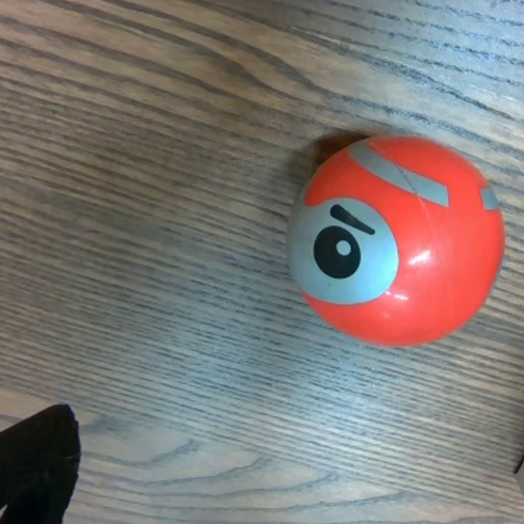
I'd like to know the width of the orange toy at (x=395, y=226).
5.3 centimetres

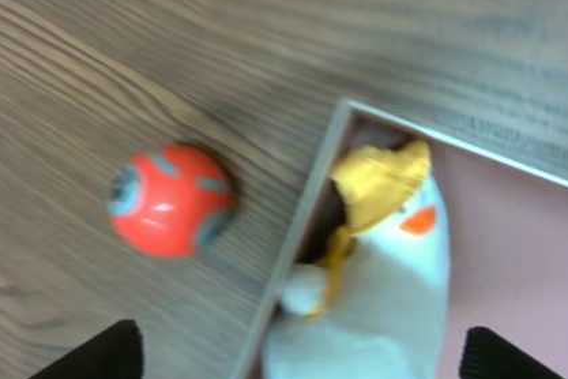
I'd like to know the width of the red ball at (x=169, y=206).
5.6 centimetres

